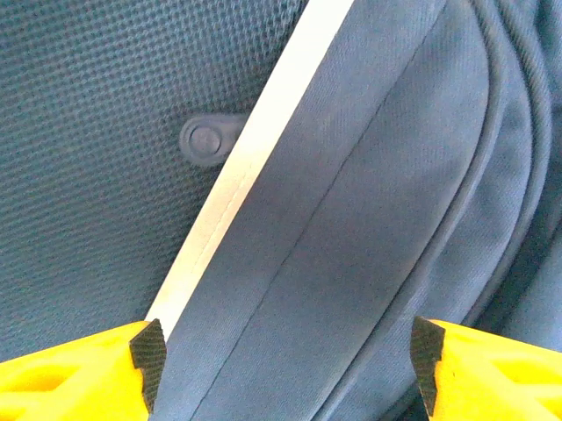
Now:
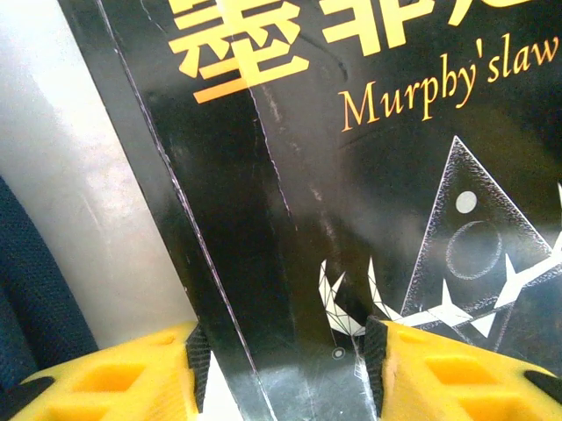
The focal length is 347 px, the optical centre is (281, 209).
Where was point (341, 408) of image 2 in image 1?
out of view
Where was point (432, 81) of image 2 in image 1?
out of view
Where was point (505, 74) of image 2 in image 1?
out of view
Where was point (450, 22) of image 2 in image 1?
out of view
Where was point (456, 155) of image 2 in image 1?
out of view
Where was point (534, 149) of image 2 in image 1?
out of view
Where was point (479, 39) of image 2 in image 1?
out of view
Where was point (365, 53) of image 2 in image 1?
out of view
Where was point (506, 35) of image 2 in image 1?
out of view
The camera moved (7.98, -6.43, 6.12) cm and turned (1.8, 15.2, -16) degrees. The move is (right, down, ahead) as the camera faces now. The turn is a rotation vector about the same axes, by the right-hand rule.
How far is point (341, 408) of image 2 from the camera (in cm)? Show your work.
Match in image 1: out of view, so can't triangulate
Depth ≈ 10.4 cm
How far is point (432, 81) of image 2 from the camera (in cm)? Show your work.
Match in image 1: out of view, so can't triangulate
Depth ≈ 7.8 cm
